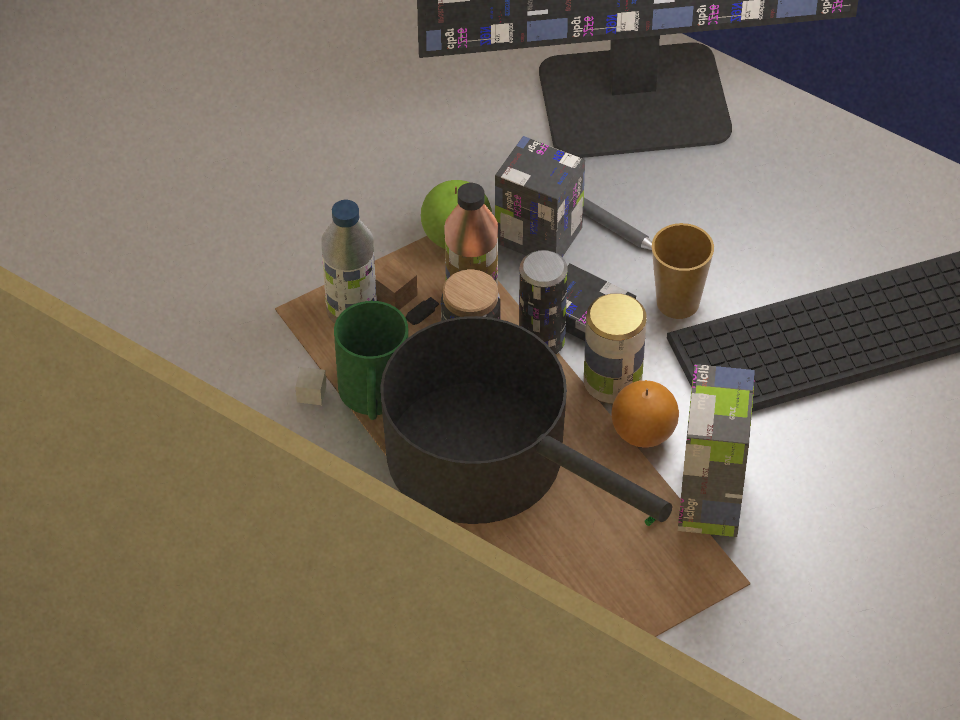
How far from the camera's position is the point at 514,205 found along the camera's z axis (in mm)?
3088

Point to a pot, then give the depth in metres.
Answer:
(484, 423), 2.985 metres

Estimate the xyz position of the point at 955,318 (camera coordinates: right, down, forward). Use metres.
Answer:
(0.543, -0.047, 3.063)

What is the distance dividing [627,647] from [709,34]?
2446mm

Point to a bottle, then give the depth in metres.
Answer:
(347, 260), 2.982 metres

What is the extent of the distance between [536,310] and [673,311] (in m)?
0.19

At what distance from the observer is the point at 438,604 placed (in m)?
2.33

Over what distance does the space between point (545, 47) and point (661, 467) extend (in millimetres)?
661

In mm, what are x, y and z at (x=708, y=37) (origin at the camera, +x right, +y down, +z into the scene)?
(382, -539, 4482)

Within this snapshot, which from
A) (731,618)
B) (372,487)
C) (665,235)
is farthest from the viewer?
(665,235)

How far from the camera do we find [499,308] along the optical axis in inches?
117.37

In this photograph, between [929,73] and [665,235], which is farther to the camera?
[929,73]

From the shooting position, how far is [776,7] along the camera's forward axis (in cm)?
319.6

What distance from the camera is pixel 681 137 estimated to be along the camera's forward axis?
3249 millimetres

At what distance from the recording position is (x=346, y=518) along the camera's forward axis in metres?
2.32

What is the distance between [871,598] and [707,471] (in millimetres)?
228

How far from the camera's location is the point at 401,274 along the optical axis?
307.8 centimetres

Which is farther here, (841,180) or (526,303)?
(841,180)

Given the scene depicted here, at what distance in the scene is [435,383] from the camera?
3005 millimetres
